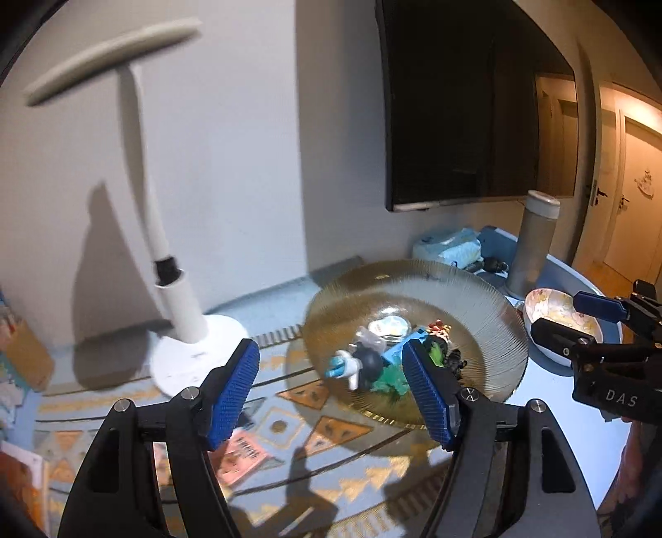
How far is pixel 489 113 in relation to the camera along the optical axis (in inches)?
11.93

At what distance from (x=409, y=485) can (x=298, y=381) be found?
0.592 feet

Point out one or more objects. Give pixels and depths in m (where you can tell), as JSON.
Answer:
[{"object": "black-haired doll", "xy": [358, 364], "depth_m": 0.256}, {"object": "amber glass dish", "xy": [488, 315]}]

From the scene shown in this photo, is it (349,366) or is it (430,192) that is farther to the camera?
(430,192)

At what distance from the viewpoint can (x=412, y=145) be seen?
288mm

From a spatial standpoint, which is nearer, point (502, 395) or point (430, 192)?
point (502, 395)

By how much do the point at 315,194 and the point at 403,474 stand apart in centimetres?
38.7

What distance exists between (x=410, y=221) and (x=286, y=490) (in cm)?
48.0

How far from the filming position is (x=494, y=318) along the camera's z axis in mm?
295

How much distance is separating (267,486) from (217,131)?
419 millimetres

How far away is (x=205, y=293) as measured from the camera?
1.253ft

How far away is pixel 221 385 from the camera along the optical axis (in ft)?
0.258

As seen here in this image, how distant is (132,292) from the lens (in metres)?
0.326

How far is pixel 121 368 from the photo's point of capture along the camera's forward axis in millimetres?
286

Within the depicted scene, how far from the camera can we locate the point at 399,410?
0.804ft

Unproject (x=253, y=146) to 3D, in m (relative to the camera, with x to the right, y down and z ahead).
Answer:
(-0.104, -0.179, 0.309)

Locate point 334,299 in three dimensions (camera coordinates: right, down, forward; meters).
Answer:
(0.008, 0.031, 0.335)

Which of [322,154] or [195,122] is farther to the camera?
[322,154]
